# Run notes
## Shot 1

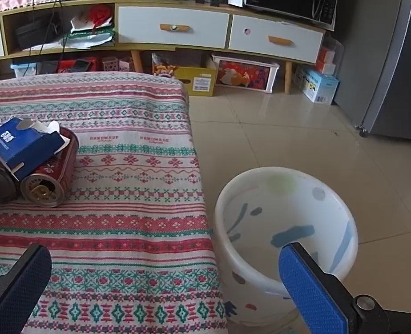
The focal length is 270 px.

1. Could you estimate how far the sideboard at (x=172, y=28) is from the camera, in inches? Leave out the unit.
41.0
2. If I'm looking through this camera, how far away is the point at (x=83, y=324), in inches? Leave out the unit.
6.8
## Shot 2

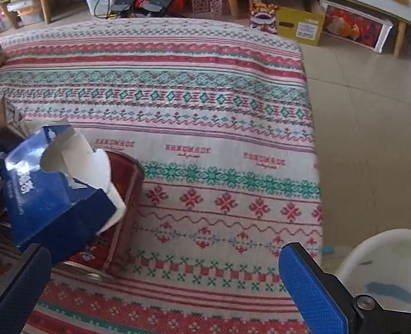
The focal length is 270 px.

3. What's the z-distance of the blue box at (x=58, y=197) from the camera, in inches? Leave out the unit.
5.6
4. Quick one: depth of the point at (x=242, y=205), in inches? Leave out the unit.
8.6
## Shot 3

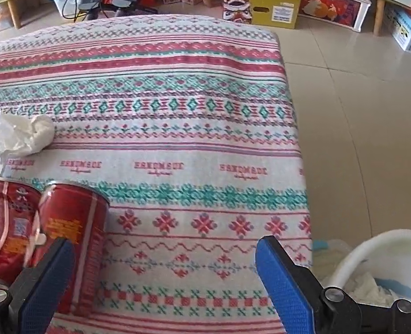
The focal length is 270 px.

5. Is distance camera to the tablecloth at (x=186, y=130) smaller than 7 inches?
nope
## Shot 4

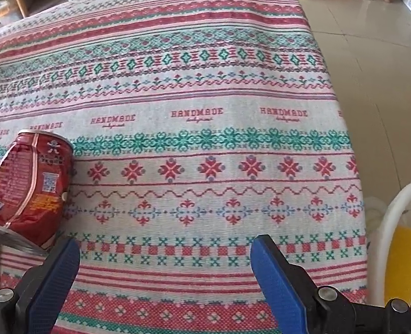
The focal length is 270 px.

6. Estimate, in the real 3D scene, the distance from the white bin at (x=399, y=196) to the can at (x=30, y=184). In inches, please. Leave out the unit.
11.2
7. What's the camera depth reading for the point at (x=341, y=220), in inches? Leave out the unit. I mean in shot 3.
21.2
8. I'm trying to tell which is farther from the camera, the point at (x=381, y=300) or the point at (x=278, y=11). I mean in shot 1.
point at (x=278, y=11)
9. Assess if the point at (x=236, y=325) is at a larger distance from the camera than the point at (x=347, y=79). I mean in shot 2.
nope
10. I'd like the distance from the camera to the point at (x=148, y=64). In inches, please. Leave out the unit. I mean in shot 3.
11.2
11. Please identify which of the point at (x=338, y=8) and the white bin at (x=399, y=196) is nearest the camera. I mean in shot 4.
white bin at (x=399, y=196)
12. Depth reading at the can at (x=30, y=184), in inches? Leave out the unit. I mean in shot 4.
6.4
